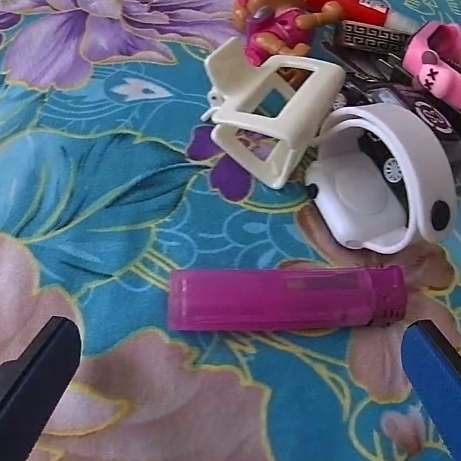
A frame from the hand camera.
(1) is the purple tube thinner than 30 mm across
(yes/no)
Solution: yes
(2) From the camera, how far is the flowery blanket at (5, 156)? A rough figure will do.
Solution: about 151 mm
